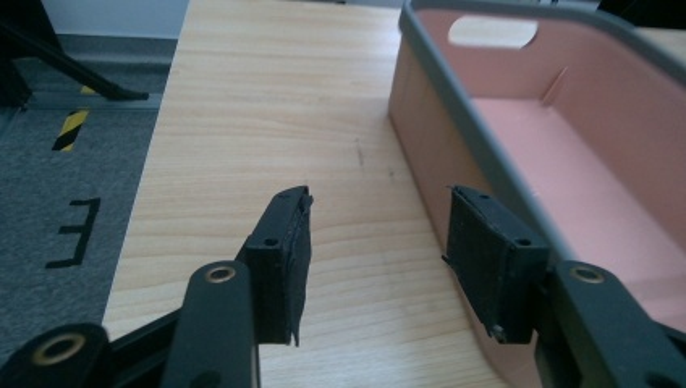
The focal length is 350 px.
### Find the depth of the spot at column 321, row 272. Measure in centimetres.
About 20.1 cm.

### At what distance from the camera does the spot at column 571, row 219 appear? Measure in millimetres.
I'd estimate 253 mm.

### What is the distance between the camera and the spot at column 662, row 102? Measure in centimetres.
25.3 cm from the camera.

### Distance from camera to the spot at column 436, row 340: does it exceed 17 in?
No.

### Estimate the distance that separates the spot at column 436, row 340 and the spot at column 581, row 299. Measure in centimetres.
I'd say 13.8 cm.

